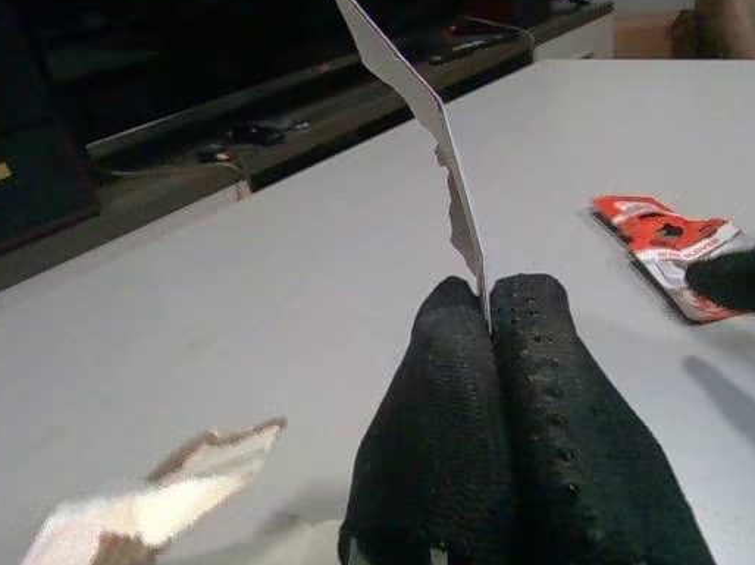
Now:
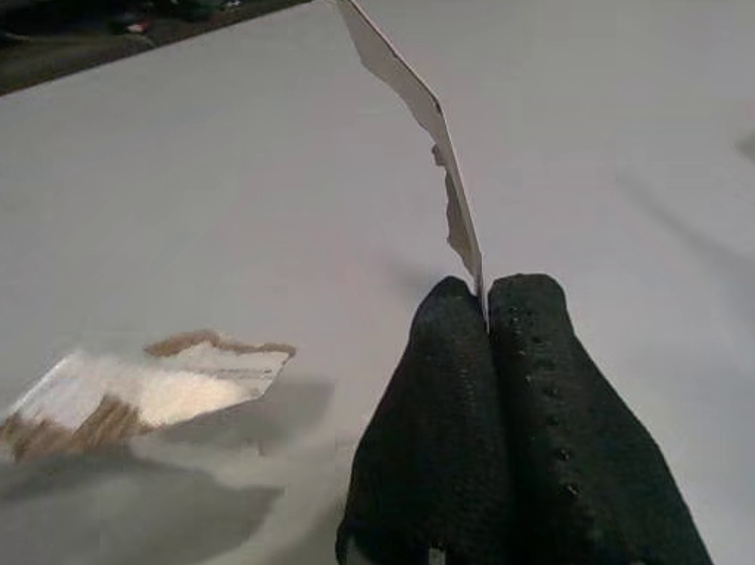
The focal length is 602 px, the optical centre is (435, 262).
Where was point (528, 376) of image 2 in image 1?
on the gripper
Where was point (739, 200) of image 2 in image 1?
out of view
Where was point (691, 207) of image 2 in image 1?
hidden
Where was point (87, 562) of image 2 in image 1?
out of view
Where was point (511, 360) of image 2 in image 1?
on the gripper
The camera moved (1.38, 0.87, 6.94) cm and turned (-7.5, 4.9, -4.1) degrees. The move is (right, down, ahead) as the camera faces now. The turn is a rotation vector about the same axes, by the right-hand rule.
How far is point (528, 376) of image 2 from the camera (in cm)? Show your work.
In image 1: it moves with the camera, so can't triangulate
Estimated depth ~ 6.9 cm
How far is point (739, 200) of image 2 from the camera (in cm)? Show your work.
In image 1: out of view, so can't triangulate
Estimated depth ~ 29.3 cm
